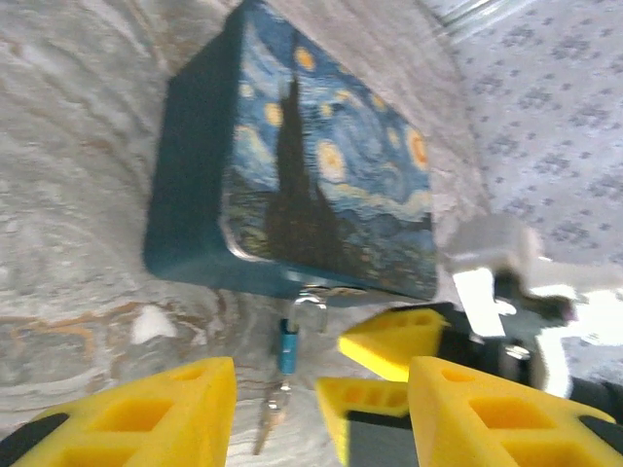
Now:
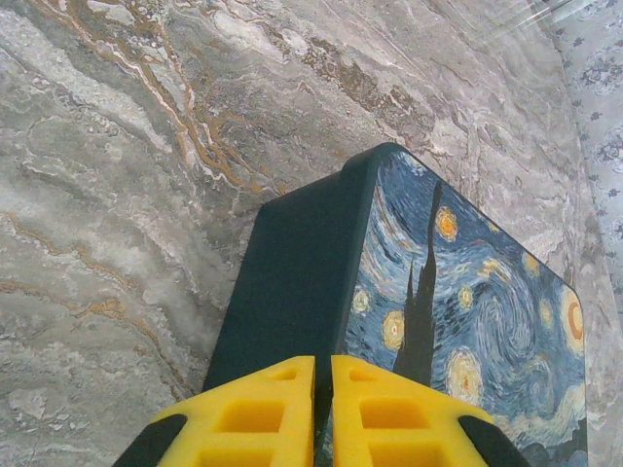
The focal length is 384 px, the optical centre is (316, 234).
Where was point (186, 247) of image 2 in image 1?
[158, 123]
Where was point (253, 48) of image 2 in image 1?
[208, 3]
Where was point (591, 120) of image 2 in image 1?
[481, 122]
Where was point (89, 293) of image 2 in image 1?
[90, 133]
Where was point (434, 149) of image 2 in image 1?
hidden
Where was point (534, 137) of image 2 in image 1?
[432, 122]
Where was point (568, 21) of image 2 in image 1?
[462, 45]
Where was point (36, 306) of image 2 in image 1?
[54, 131]
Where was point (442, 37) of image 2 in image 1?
[355, 30]
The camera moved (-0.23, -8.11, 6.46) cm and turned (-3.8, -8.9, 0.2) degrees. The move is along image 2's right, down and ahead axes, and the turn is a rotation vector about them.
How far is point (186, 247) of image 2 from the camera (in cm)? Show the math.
Match in image 1: (158, 123)
Lens distortion: small
Corrected for the turn = (158, 123) rotated by (3.8, 8.9, -0.2) degrees = (221, 102)
Parallax in y = 102 - 247 = -145 px
Pixels from centre = 102 - 234 = -132 px
Depth = (focal length * move down - pixels from centre * move ahead) / parallax = (384 * (-8.11) - (-132) * 6.46) / (-145) = (-3114.24 - (-852.72)) / (-145) = -2261.52 / (-145) = 15.6 cm
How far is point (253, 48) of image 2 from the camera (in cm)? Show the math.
Match in image 1: (208, 3)
Lens distortion: small
Corrected for the turn = (208, 3) rotated by (3.8, 8.9, -0.2) degrees = (266, -25)
Parallax in y = -25 - 48 = -73 px
Pixels from centre = -25 - 234 = -259 px
Depth = (focal length * move down - pixels from centre * move ahead) / parallax = (384 * (-8.11) - (-259) * 6.46) / (-73) = (-3114.24 - (-1673.14)) / (-73) = -1441.1 / (-73) = 19.7 cm
